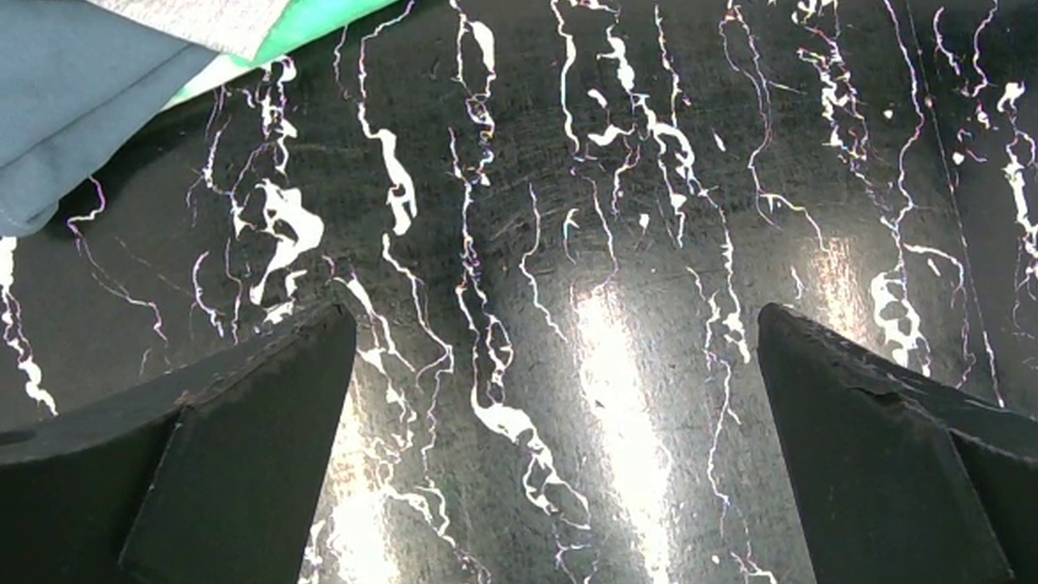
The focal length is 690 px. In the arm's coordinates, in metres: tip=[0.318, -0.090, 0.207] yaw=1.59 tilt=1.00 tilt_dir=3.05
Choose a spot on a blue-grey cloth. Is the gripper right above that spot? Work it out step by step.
Blue-grey cloth: at (89, 73)
Spot straight below the gripper: (499, 316)
Error right in the picture ≈ -0.175 m
Error up in the picture ≈ 0.098 m
Picture right, in the arm's axes = (cos(yaw), sin(yaw)) = (cos(1.59), sin(1.59)) = (-0.019, 1.000)
Picture up, in the arm's axes = (-sin(yaw), cos(yaw)) = (-1.000, -0.019)
Move = error right × picture right + error up × picture up = -0.175 × (-0.019, 1.000) + 0.098 × (-1.000, -0.019) = (-0.095, -0.177) m
New position = tip + move = (0.318, -0.090) + (-0.095, -0.177) = (0.223, -0.267) m
Distance to move = √((-0.095)² + (-0.177)²) = 0.201 m
Lined up (within 0.02 m)? 0.201 ≥ 0.02, so no
